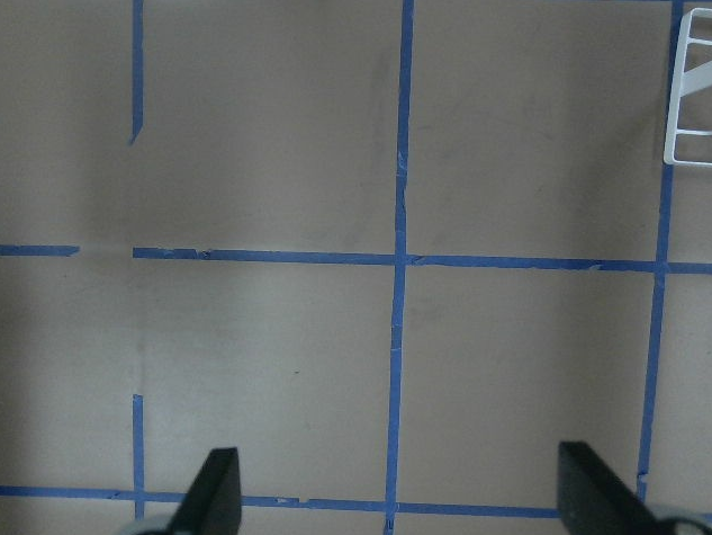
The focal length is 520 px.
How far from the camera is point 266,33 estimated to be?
18.35 inches

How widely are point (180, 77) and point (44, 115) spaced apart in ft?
0.431

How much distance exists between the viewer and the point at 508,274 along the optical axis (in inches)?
18.85

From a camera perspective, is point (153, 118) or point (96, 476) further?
point (96, 476)

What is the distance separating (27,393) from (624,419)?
0.568 meters

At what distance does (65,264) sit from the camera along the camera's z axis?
0.490 meters

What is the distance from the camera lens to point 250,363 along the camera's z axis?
493 millimetres

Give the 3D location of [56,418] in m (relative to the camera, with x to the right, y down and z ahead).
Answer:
(-0.289, 0.146, 0.504)

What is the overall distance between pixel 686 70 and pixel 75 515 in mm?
704

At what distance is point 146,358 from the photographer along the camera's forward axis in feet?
1.627

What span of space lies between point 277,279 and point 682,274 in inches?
14.56

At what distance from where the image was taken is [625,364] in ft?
1.584

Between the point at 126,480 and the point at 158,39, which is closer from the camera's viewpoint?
the point at 158,39

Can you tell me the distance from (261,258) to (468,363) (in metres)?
0.215

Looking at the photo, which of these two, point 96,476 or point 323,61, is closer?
point 323,61

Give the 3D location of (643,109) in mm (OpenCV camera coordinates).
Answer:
(255, -140, 462)

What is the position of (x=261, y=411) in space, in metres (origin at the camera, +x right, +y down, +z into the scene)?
(-0.090, 0.137, 0.497)

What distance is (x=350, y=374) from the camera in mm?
492

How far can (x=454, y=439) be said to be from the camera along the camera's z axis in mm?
494

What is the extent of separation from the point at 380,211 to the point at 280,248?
98 mm

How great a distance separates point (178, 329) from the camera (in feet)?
1.616
